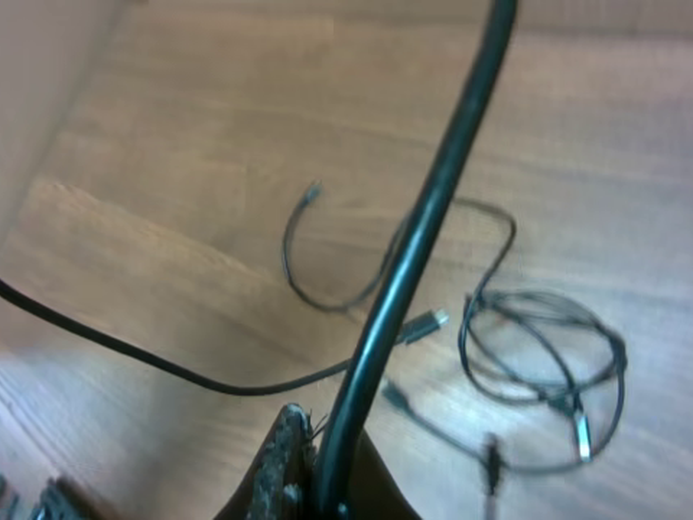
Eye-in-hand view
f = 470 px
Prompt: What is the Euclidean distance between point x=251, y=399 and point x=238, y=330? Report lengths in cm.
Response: About 8.6 cm

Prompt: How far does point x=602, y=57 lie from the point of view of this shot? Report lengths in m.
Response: About 0.502 m

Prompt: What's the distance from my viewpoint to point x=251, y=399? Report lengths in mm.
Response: About 545 mm

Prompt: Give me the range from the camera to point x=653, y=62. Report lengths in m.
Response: About 0.480 m

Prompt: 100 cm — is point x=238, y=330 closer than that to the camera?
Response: Yes

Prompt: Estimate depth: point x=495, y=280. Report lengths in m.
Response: About 0.477 m

